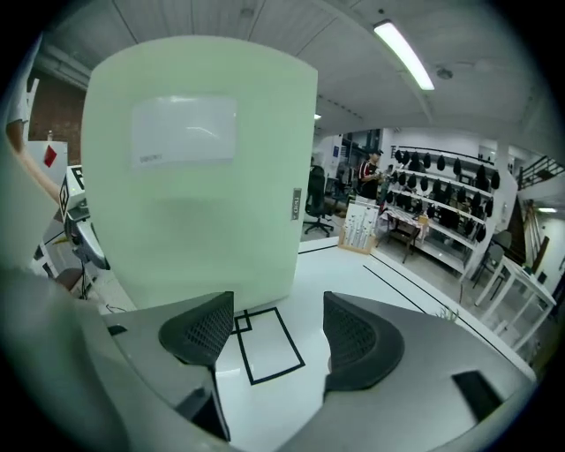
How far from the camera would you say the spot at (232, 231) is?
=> 0.135 meters
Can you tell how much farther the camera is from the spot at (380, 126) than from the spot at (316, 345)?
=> 2.354 meters
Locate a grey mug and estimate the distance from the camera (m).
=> Not visible
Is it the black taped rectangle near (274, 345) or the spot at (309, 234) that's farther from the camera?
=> The spot at (309, 234)
